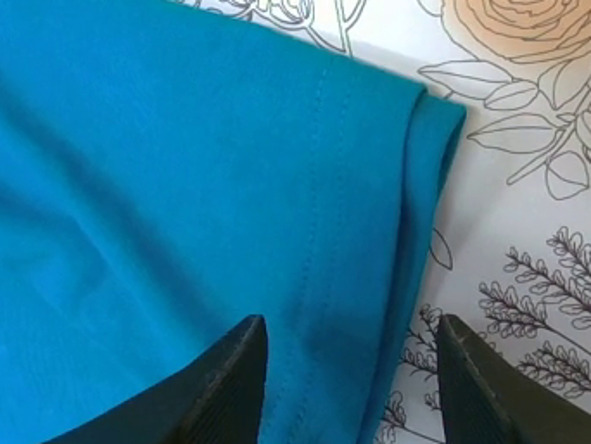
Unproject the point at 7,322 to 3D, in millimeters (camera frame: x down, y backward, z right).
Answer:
(31, -214, -87)

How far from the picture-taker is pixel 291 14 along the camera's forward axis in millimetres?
154

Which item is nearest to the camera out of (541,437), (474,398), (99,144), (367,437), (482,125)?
(541,437)

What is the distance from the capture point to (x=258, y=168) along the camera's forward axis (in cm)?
15.9

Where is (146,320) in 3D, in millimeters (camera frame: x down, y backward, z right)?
(26, -183, -39)

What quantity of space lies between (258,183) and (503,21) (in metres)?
0.065

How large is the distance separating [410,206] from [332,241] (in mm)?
20

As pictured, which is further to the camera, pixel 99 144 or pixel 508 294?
pixel 99 144

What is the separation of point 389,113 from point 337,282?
0.041 meters

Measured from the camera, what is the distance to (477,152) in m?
0.140

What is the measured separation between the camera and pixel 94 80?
17.9 centimetres

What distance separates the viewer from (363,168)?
14.4 centimetres

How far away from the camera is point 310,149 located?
0.151m

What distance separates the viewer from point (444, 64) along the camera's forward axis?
0.459ft

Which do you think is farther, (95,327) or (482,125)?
(95,327)

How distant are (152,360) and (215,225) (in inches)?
1.76

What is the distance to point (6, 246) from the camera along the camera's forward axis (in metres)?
0.198

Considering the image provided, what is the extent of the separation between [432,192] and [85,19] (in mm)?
99

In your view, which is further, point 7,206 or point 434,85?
point 7,206

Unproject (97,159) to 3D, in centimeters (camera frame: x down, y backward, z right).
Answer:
(-1.6, -18.3, -5.1)

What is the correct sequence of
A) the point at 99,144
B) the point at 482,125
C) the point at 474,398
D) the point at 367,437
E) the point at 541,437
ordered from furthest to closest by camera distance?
1. the point at 99,144
2. the point at 367,437
3. the point at 482,125
4. the point at 474,398
5. the point at 541,437

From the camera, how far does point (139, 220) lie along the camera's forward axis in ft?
0.587

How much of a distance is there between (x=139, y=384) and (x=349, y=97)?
10.4 centimetres
